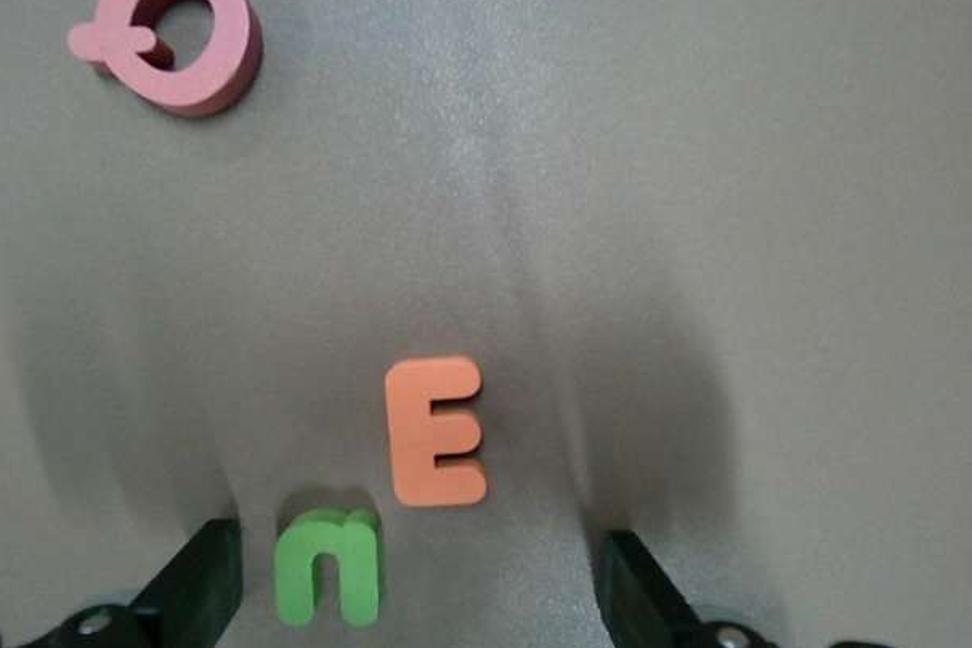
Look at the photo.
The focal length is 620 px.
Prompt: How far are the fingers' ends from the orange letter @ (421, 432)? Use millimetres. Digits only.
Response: 48

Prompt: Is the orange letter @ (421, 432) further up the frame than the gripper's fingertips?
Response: yes

